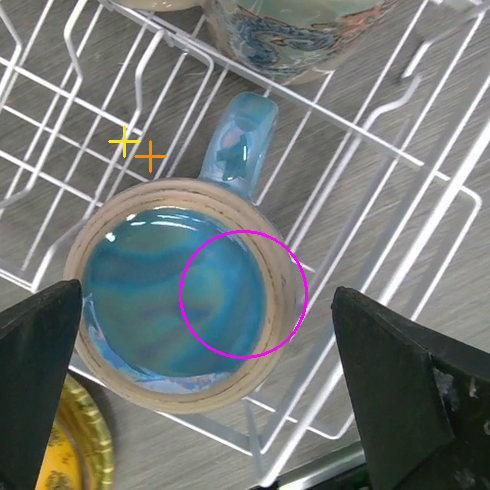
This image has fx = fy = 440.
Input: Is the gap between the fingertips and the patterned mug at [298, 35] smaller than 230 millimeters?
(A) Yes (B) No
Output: A
